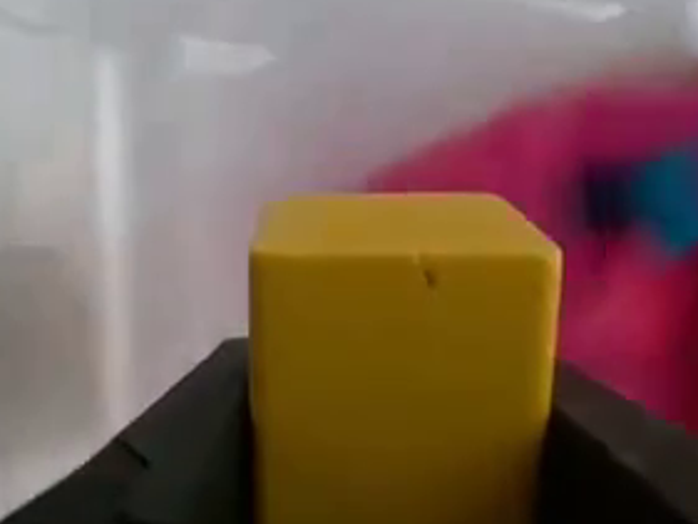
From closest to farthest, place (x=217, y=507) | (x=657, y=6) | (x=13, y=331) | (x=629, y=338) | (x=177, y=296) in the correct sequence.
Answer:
(x=217, y=507), (x=13, y=331), (x=177, y=296), (x=629, y=338), (x=657, y=6)

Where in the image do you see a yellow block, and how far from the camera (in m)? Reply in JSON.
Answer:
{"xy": [406, 401], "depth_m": 0.083}

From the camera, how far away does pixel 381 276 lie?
0.260ft

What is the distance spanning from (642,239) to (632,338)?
0.133 feet

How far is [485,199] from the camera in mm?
103

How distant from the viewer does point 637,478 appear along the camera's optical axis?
7.2cm

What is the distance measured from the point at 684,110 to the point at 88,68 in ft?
0.52

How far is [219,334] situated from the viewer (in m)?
0.20

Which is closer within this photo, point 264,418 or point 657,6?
point 264,418

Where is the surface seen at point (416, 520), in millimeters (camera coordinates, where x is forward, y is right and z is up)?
(86, 7, -27)

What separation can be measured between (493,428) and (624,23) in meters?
0.24

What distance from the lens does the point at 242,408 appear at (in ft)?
0.29

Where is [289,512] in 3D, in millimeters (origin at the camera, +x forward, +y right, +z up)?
(85, -6, -26)

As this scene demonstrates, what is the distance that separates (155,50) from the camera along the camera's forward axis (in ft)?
0.62

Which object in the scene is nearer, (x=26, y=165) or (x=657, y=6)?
(x=26, y=165)

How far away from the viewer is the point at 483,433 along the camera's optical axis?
8.4 centimetres

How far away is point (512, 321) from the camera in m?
0.08

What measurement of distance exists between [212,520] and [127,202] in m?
0.12
